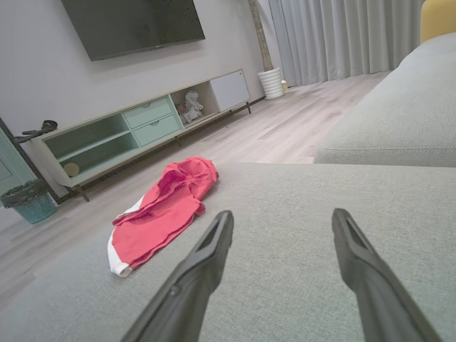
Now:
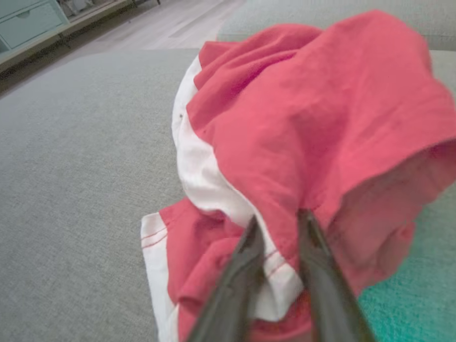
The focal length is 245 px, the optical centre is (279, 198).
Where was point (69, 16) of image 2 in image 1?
[184, 123]
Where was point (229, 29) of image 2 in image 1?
[331, 144]
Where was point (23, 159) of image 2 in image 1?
hidden
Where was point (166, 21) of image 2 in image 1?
[255, 126]
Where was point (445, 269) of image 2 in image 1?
out of view
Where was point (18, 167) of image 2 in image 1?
hidden
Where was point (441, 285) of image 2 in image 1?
out of view
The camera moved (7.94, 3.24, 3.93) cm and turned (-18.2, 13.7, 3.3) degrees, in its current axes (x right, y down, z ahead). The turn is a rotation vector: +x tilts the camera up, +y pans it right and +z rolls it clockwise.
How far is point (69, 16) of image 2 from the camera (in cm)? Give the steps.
Match in image 1: (184, 123)
Lens distortion: too large to triangulate
Depth by eye ~ 180.7 cm
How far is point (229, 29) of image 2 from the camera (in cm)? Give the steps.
Match in image 1: (331, 144)
Lens distortion: small
Corrected for the turn = (331, 144) rotated by (18.2, -13.7, -3.3) degrees = (268, 53)
Parallax in x = 268 - 229 = 39 px
Pixels from centre = 268 - 279 = -11 px
Depth = (focal length * move right - pixels from centre * move ahead) / parallax = (245 * 7.94 - (-11) * 3.93) / 39 = (1945.3 - (-43.23)) / 39 = 1988.53 / 39 = 51.0 cm
